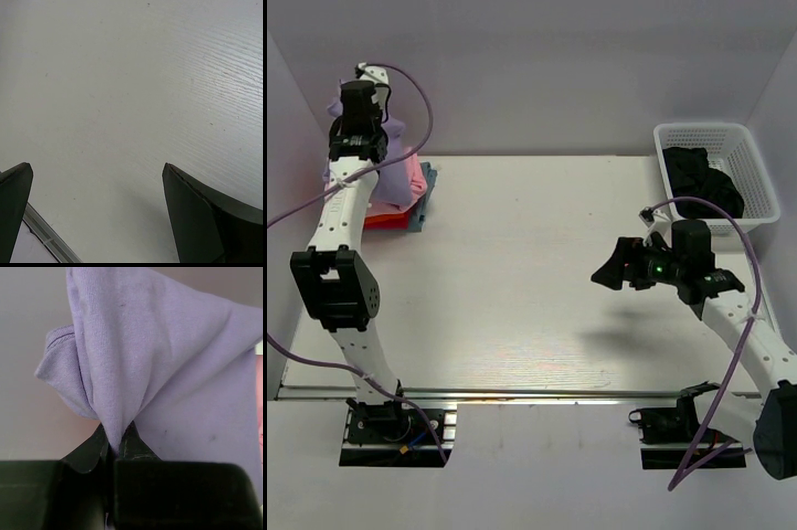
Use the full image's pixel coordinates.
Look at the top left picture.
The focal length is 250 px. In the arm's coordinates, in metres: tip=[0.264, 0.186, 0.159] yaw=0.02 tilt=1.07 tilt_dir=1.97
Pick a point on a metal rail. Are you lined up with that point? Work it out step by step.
Metal rail: at (51, 238)
Spot straight below the gripper: (178, 164)
Error right in the image ≈ -0.202 m
Error up in the image ≈ -0.119 m
Image right, in the arm's axes = (cos(yaw), sin(yaw)) = (cos(0.02), sin(0.02)) = (1.000, 0.020)
Image up, in the arm's axes = (-sin(yaw), cos(yaw)) = (-0.020, 1.000)
Move = error right × image right + error up × image up = -0.202 × (1.000, 0.020) + (-0.119) × (-0.020, 1.000) = (-0.200, -0.123) m
Goal = tip + move = (0.264, 0.186) + (-0.200, -0.123) = (0.064, 0.063) m
Distance to move = √((-0.200)² + (-0.123)²) = 0.235 m
Lined up (within 0.02 m)? 0.235 ≥ 0.02, so no
